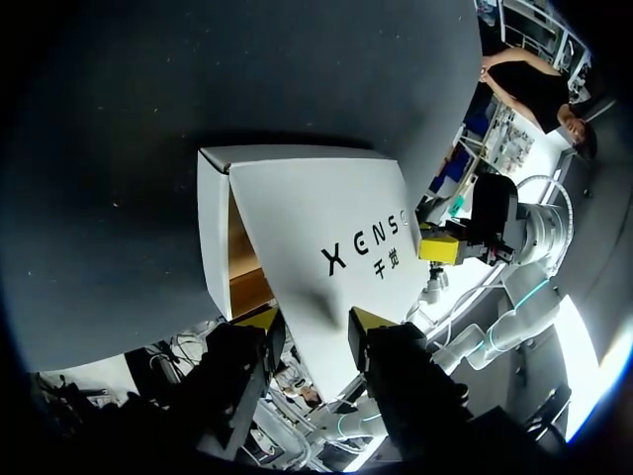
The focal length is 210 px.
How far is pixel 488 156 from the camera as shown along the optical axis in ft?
9.793

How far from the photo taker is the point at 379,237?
176 mm

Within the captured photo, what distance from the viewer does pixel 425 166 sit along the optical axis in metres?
0.453

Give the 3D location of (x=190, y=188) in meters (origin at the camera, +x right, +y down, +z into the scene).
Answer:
(-0.084, -0.029, 0.117)

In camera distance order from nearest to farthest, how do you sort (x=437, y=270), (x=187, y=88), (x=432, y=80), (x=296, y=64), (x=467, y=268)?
1. (x=187, y=88)
2. (x=296, y=64)
3. (x=432, y=80)
4. (x=437, y=270)
5. (x=467, y=268)

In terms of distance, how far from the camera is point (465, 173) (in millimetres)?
3349

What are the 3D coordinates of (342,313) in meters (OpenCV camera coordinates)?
(0.016, 0.052, 0.128)

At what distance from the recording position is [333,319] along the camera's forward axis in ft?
0.401

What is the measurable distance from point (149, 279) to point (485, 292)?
17.731 feet

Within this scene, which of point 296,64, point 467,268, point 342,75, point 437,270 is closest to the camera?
point 296,64

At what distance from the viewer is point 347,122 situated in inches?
7.02

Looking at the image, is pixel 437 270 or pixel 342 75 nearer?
pixel 342 75

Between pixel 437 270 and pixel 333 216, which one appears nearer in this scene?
pixel 333 216

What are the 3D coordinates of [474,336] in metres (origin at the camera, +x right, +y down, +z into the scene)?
(0.522, 0.350, 0.489)

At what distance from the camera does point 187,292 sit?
0.168 metres

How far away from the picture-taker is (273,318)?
3.81 inches

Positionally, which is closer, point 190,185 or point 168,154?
point 168,154

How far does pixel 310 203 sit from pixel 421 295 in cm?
155.8

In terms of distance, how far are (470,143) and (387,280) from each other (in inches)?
180.00

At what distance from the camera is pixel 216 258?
126 millimetres

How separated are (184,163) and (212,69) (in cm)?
5.9

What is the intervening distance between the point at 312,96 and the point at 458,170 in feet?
14.850

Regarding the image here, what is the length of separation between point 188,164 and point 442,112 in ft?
1.484
